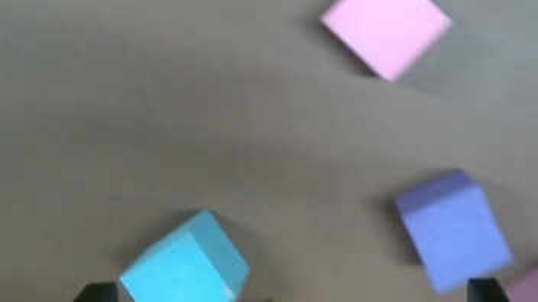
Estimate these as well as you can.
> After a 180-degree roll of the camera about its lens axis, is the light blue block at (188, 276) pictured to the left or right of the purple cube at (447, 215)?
Right.
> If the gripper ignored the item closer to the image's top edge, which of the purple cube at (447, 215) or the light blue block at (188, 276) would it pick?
The light blue block.
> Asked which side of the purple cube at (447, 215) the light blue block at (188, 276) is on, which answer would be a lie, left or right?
Right.
